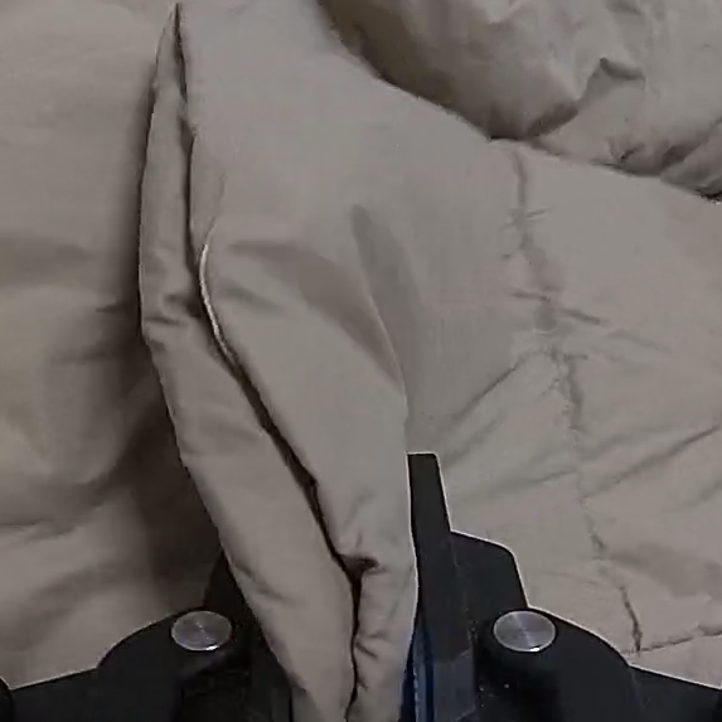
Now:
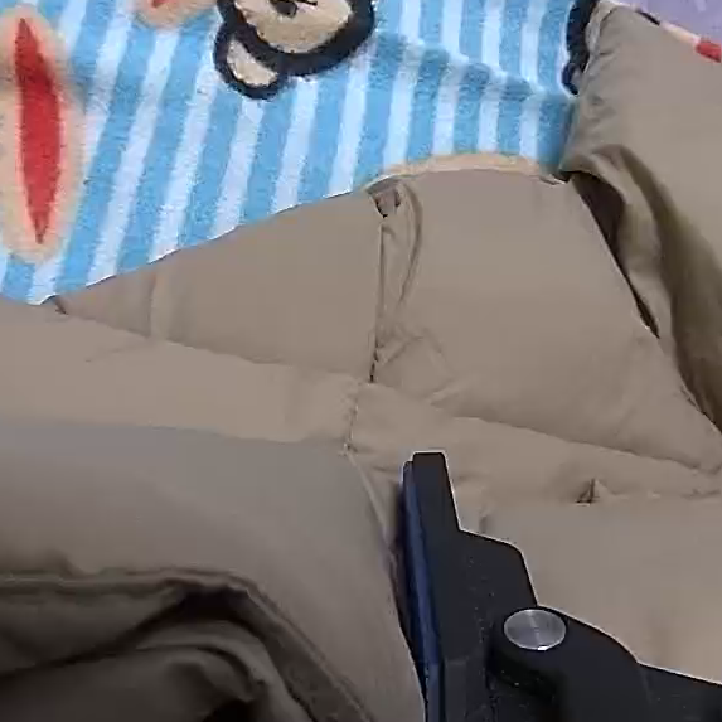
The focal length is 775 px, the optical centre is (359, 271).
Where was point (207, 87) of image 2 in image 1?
out of view
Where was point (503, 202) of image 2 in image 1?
out of view
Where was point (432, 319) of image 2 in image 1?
out of view
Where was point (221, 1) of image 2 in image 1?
out of view
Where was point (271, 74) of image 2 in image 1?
out of view
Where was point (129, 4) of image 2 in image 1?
out of view
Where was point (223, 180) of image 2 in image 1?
out of view
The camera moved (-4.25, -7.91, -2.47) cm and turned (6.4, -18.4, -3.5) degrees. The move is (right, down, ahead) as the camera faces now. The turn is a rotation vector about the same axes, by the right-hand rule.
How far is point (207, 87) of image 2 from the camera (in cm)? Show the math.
Same point in image 1: out of view, so can't triangulate
Depth ≈ 24.0 cm
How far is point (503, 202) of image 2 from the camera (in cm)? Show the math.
Same point in image 1: out of view, so can't triangulate
Depth ≈ 21.2 cm
